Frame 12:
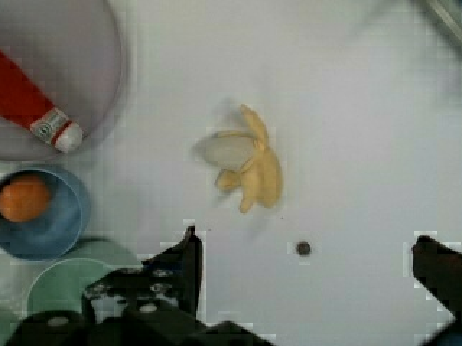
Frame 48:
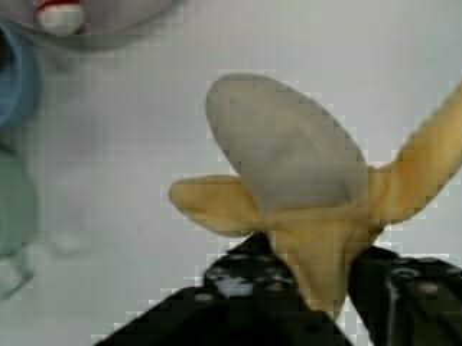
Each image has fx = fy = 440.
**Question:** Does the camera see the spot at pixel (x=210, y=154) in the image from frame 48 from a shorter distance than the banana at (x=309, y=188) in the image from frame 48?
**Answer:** no

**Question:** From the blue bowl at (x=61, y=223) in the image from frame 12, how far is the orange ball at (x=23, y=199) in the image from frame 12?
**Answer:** approximately 2.4 inches

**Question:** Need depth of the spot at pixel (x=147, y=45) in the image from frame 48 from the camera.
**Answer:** approximately 15.2 inches

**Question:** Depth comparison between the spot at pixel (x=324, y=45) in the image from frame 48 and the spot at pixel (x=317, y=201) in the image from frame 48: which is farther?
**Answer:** the spot at pixel (x=324, y=45) in the image from frame 48

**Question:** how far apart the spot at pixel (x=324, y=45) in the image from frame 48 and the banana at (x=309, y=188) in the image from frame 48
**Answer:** approximately 10.5 inches

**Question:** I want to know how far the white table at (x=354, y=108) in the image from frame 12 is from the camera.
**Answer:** approximately 21.3 inches

